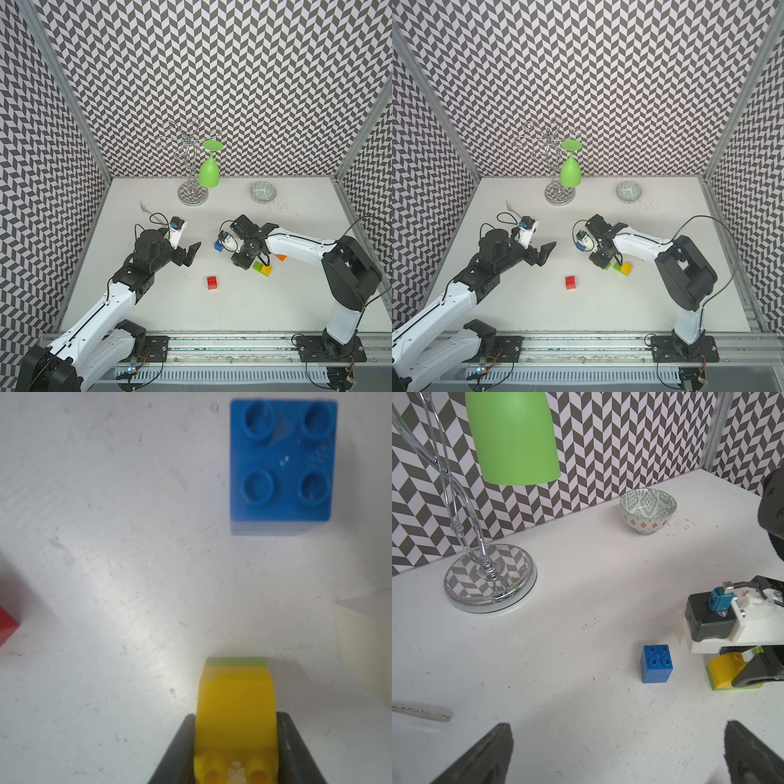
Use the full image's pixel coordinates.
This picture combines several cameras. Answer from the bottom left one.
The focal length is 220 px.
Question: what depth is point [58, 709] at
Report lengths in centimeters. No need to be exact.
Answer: 12 cm

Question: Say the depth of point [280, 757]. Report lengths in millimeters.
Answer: 74 mm

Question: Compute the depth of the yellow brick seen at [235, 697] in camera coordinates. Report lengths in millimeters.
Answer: 84 mm

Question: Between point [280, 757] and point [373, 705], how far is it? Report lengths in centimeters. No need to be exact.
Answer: 7 cm

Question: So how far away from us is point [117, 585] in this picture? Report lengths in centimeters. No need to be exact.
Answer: 11 cm

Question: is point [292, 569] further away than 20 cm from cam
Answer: no

